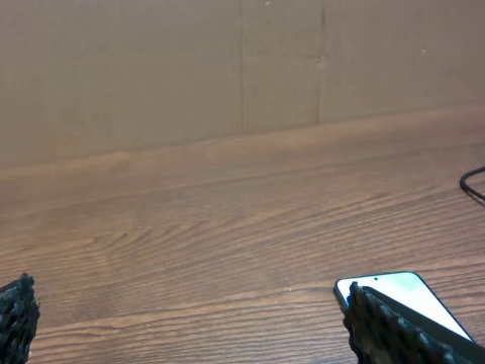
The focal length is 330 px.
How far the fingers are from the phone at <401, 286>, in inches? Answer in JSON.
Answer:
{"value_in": 10.5}
